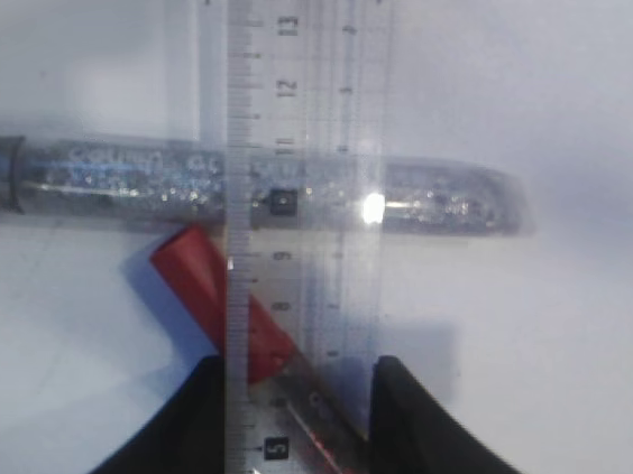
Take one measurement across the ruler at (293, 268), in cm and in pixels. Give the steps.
True size ≈ 3.3 cm
Opposite edges: (228, 268), (376, 269)
Apparent size = sqrt((376 - 228)^2 + (269 - 268)^2) = 148 px
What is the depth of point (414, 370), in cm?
12.9
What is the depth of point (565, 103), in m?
0.119
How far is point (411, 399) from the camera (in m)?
0.097
